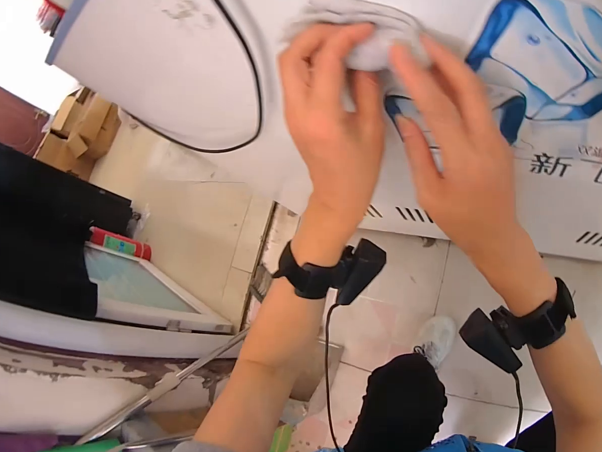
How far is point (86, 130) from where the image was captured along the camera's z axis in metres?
2.064

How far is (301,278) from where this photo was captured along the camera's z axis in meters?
0.270

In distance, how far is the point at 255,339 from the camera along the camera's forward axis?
30.4 cm

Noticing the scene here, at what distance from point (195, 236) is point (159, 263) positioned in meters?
0.309

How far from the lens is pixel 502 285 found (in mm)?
194

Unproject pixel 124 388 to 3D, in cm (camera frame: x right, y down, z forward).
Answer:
(-40.9, 36.2, 54.7)

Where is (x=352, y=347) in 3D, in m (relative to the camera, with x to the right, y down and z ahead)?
(0.137, 0.336, 0.801)

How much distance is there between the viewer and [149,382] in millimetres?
625

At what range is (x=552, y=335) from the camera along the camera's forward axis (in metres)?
0.169

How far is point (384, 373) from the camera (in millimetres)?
370

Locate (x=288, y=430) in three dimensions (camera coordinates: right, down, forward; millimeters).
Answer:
(-51, 616, 787)

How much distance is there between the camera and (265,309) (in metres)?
0.307

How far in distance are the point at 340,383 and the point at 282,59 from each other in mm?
844

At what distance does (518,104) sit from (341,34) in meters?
0.167

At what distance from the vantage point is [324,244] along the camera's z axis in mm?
259
